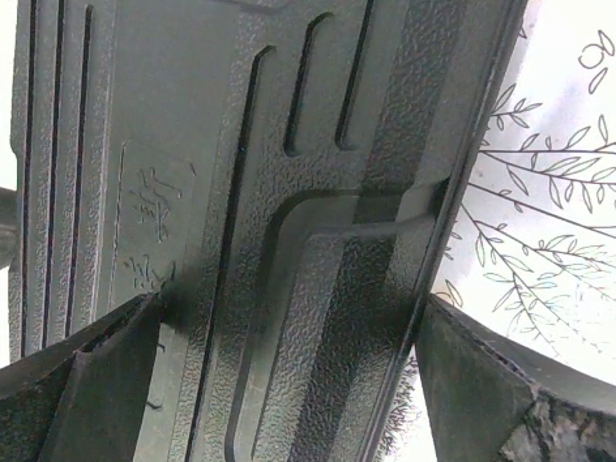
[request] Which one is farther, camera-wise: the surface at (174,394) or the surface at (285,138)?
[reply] the surface at (174,394)
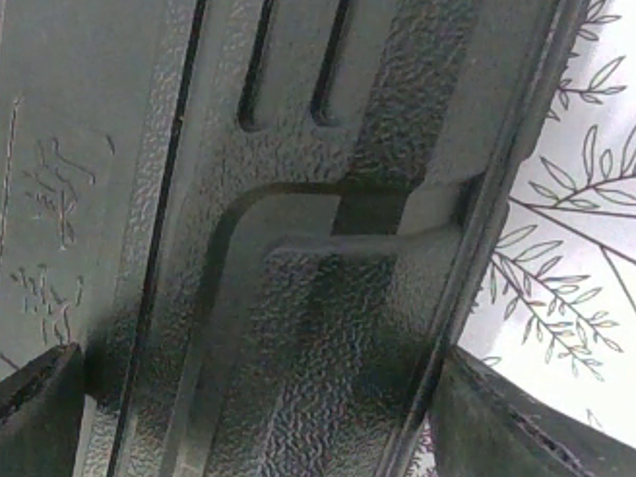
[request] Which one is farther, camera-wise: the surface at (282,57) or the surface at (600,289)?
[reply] the surface at (600,289)
